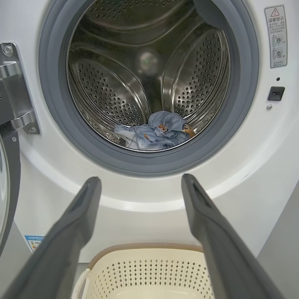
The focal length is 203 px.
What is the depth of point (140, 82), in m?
0.63
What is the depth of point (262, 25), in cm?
26.0
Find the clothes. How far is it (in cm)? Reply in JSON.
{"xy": [155, 132], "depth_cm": 48.5}
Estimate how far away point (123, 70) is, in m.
0.60
